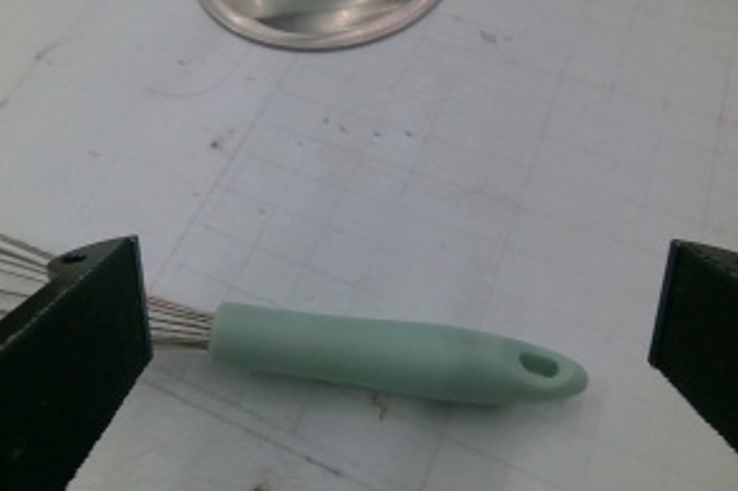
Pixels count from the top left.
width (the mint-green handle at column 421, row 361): 2.3 cm
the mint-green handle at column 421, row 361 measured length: 12.3 cm
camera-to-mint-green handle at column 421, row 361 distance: 17.8 cm
